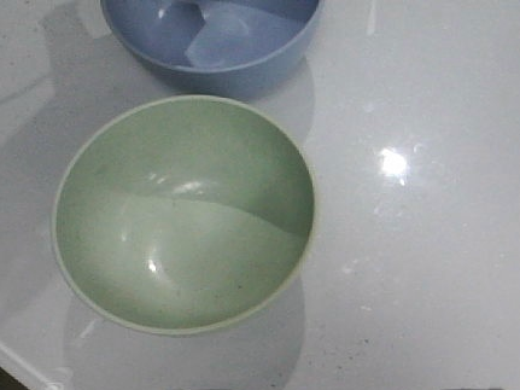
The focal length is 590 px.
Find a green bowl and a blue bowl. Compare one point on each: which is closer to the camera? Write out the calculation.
Green bowl: pixel (185, 205), depth: about 36.1 cm
Blue bowl: pixel (233, 48), depth: about 41.2 cm
Depths: 36.1 < 41.2
Closer to the camera: green bowl
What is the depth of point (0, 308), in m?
0.346
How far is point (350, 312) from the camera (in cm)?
34.3
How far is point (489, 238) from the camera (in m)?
0.361
